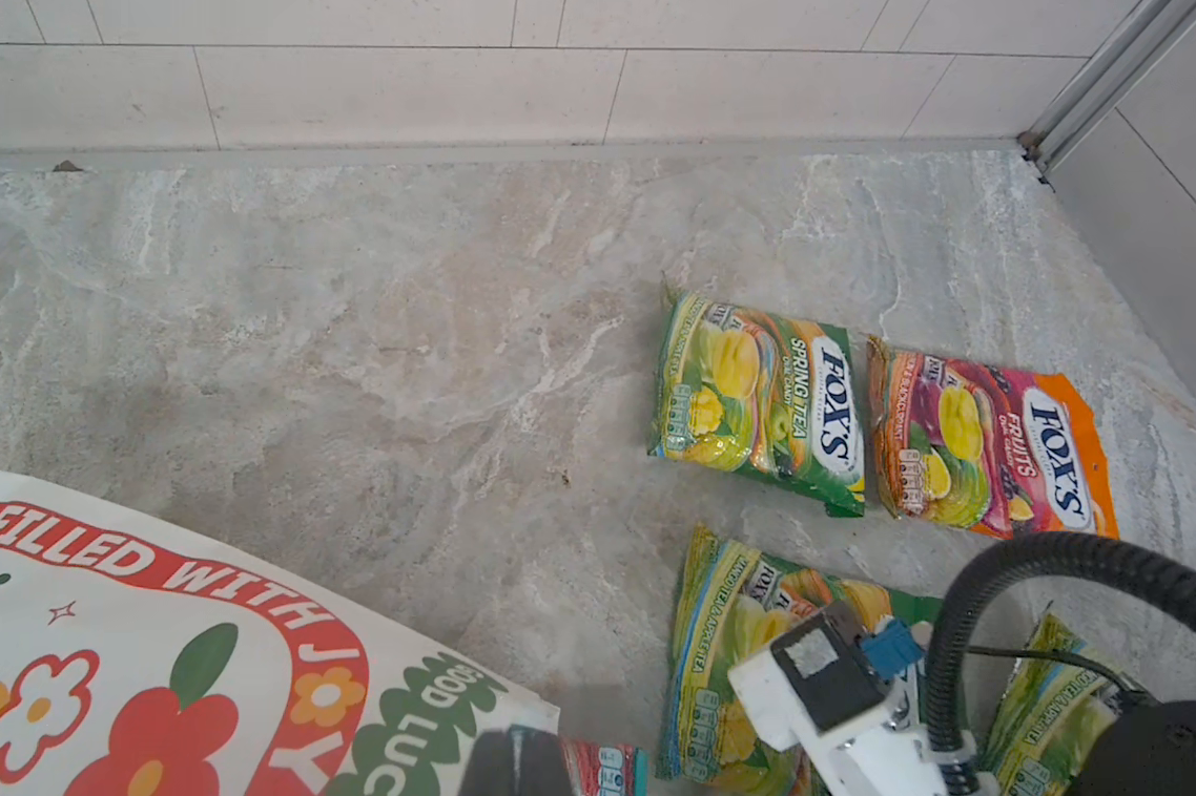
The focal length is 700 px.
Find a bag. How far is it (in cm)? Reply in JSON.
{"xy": [756, 402], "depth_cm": 45.5}
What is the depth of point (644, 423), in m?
0.476
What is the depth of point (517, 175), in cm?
58.1
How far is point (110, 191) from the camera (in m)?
0.521
